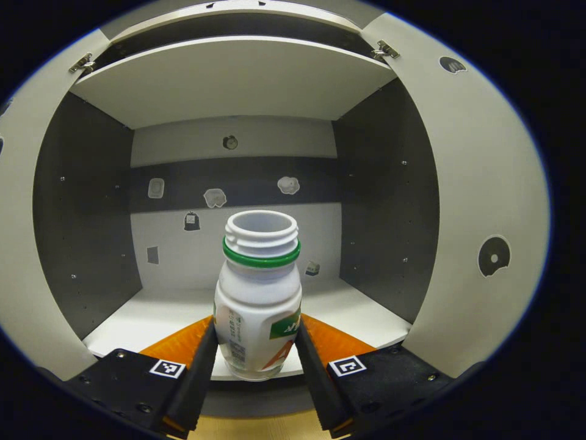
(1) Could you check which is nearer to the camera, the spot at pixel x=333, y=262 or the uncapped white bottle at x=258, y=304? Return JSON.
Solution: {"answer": "uncapped white bottle at x=258, y=304"}
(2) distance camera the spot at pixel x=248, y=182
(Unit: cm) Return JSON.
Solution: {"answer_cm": 38.8}
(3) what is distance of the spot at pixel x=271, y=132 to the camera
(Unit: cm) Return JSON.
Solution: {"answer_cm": 39.0}
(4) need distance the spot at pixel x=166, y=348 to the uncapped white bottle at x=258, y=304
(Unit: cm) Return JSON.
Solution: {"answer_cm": 6.4}
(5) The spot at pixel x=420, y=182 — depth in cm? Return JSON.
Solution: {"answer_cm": 22.2}
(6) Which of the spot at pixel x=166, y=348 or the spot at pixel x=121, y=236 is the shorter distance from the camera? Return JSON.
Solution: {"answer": "spot at pixel x=166, y=348"}
